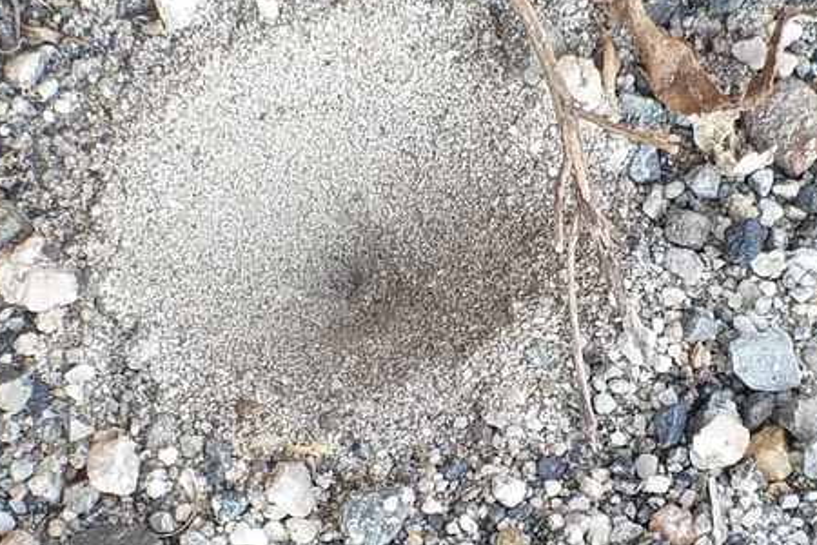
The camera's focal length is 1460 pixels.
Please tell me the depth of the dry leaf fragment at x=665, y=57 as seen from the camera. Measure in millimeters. 135 millimeters.
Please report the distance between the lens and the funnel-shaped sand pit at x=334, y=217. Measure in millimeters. 138 millimeters.
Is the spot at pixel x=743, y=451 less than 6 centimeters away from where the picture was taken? No.
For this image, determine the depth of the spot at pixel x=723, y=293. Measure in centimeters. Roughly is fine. 13 centimeters.
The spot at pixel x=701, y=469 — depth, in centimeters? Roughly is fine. 13 centimeters.
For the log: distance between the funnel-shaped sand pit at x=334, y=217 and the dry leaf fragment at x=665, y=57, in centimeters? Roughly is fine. 3 centimeters.
